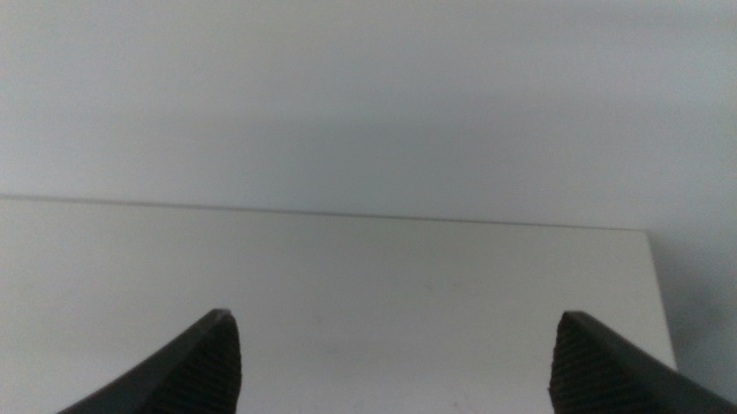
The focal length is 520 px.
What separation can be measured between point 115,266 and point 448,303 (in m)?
0.39

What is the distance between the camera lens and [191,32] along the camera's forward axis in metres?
0.48

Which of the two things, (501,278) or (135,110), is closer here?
(135,110)

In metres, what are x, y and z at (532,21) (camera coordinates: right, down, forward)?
(0.140, -0.158, 0.449)

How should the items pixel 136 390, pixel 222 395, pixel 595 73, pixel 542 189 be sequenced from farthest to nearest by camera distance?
pixel 542 189 → pixel 595 73 → pixel 222 395 → pixel 136 390

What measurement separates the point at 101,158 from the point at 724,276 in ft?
2.67

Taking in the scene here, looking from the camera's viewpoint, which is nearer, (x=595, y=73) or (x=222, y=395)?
(x=222, y=395)

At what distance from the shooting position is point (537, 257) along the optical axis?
62.2 cm

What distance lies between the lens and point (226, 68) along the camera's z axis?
1.678 ft

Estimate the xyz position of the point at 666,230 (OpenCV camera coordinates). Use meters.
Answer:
(0.371, 0.031, 0.655)

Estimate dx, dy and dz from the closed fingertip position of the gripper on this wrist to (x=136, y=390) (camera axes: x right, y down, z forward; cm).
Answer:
(-4.2, -0.3, -3.8)

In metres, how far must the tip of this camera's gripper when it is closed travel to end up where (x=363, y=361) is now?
0.46

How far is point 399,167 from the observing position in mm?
603

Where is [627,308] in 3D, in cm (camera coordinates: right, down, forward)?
(28.7, 11.5, 58.3)

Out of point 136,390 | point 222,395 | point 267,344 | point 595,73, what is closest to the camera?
point 136,390

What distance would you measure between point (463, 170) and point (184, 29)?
325mm

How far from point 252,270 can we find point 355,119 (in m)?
0.23

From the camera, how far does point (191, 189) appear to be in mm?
664

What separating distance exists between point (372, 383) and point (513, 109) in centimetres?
31.5

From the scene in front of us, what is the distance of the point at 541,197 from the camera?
0.62m

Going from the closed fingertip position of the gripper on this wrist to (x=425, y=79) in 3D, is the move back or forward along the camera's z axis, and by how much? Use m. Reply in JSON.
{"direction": "forward", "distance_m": 0.388}

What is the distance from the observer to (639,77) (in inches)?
19.23

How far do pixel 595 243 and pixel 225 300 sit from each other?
44.6 cm

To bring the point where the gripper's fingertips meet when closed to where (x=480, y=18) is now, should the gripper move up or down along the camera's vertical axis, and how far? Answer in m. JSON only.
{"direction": "up", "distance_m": 0.193}

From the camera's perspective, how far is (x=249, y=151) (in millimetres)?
608

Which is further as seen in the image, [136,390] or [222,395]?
[222,395]

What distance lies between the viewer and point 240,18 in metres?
0.47
